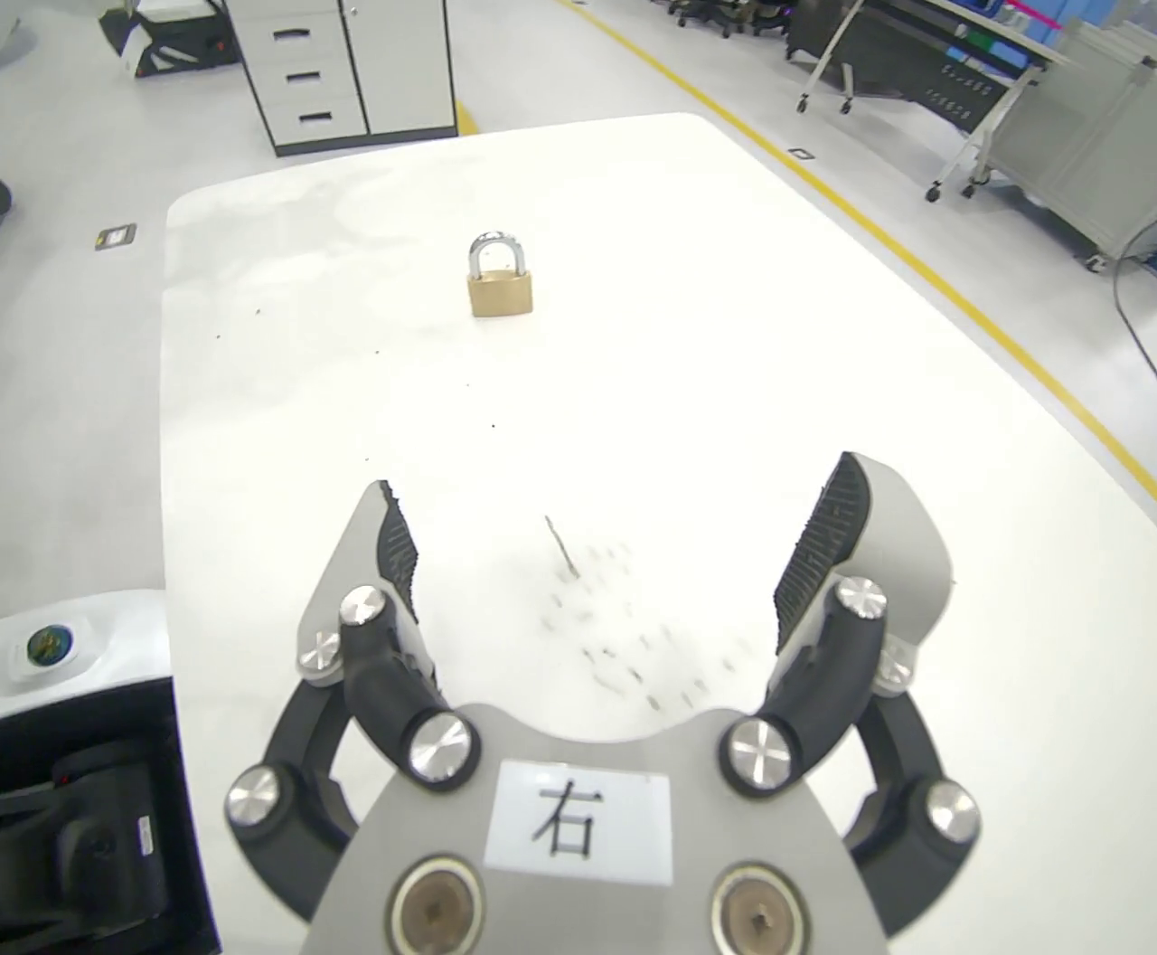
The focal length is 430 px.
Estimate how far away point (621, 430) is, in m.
0.278
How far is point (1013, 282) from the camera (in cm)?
177.2
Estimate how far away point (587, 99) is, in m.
2.320
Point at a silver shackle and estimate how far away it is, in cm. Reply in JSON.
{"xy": [484, 240], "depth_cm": 28.7}
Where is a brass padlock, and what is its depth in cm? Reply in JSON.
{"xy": [495, 289], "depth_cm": 31.1}
